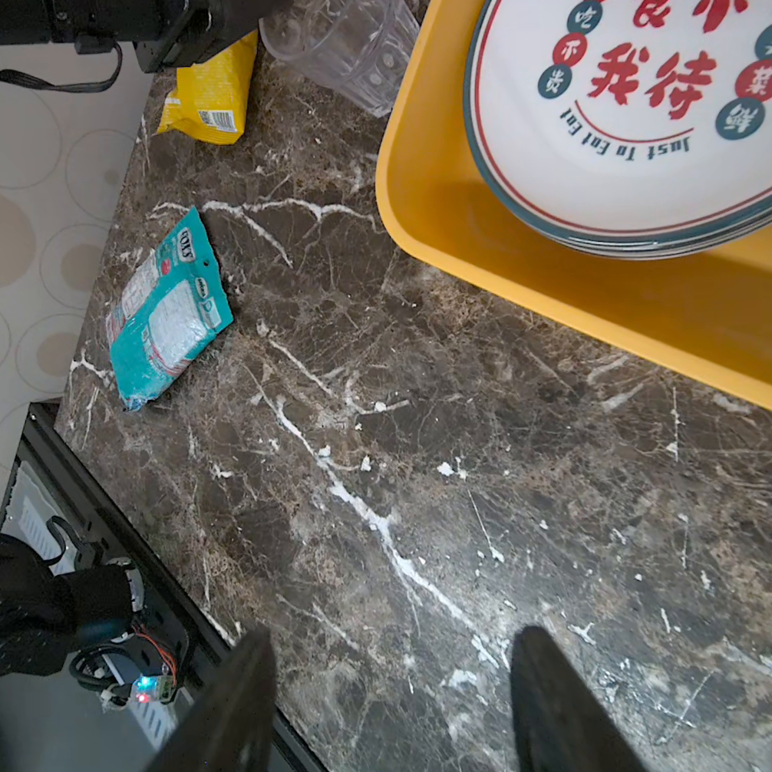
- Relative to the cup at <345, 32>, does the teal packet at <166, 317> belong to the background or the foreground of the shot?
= the background
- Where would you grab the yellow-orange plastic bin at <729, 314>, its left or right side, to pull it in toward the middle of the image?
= left
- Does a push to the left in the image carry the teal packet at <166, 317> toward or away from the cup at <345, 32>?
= away from
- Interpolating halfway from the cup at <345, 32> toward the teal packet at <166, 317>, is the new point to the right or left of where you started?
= left
